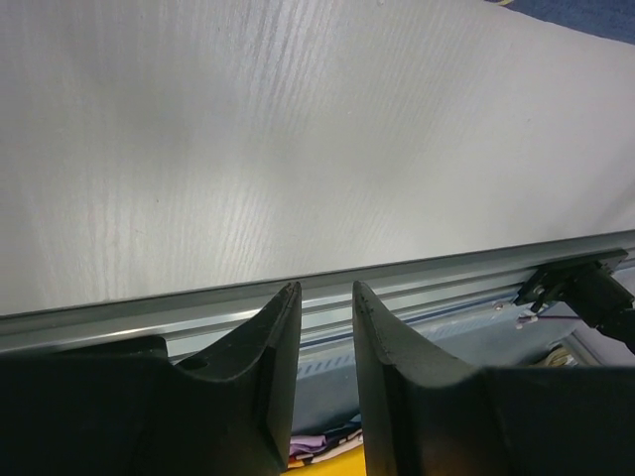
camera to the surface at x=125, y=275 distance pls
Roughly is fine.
0.20 metres

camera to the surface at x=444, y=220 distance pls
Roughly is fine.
0.29 metres

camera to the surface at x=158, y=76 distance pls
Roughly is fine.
0.14 metres

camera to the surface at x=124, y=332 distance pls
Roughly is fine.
0.23 metres

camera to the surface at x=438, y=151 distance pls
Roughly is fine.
0.23 metres

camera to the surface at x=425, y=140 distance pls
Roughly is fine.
0.22 metres

